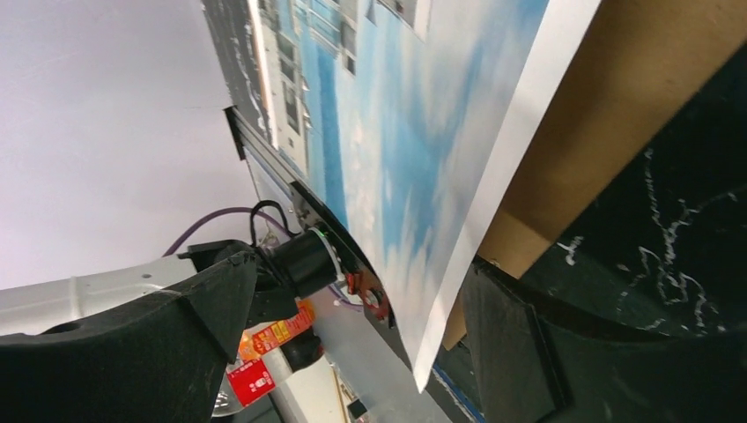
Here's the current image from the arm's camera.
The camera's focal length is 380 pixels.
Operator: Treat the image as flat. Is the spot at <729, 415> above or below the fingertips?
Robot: below
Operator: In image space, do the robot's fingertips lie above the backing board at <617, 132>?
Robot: no
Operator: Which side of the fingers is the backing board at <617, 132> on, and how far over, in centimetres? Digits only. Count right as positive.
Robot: 8.2
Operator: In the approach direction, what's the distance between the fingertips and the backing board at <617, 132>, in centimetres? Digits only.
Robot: 1.1
